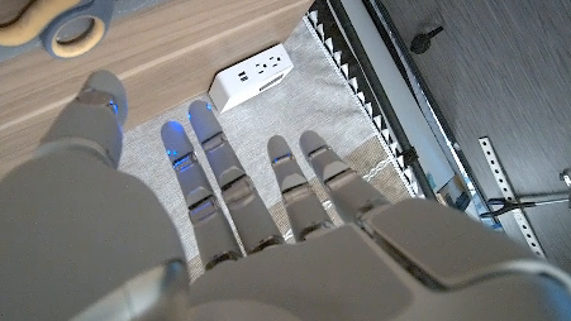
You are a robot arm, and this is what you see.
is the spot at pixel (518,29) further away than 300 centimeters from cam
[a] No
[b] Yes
a

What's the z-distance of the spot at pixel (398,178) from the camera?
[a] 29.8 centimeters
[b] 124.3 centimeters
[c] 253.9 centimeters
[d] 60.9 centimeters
d

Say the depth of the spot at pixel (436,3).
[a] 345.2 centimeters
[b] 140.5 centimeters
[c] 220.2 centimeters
b

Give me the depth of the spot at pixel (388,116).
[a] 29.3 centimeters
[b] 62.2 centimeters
b

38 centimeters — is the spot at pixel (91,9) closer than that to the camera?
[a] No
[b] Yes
b

